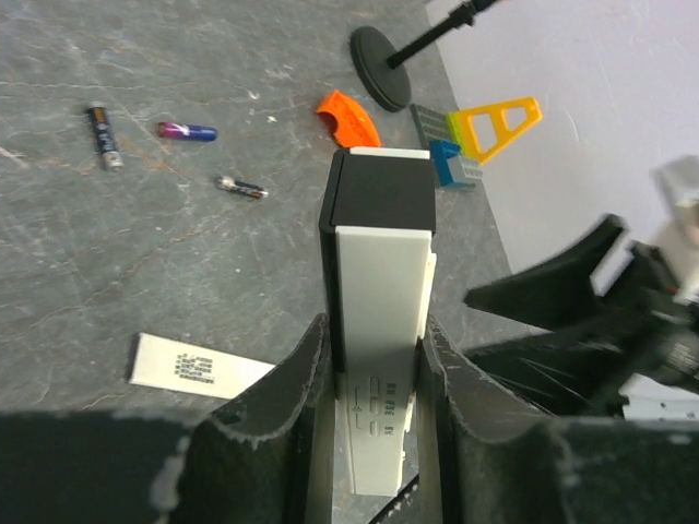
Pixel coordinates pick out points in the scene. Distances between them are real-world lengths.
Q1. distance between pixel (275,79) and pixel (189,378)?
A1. Approximately 29.0 cm.

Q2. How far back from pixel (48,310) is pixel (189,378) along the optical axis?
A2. Approximately 4.5 cm.

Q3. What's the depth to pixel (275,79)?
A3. Approximately 44.9 cm.

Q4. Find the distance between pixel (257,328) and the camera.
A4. Approximately 34.8 cm.

